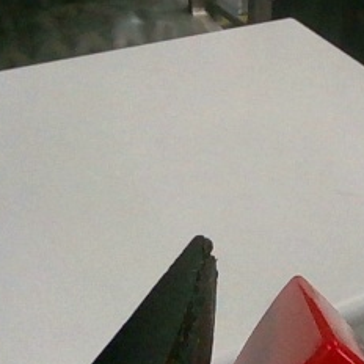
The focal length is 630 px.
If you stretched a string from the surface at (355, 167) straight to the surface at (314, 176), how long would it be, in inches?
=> 1.7 in
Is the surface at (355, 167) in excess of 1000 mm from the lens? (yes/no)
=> No.
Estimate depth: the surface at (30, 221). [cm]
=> I'd say 54.0 cm.
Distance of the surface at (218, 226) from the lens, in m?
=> It's 0.524 m away.
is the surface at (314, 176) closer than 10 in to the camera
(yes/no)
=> No.
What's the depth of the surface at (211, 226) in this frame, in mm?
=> 524 mm from the camera.
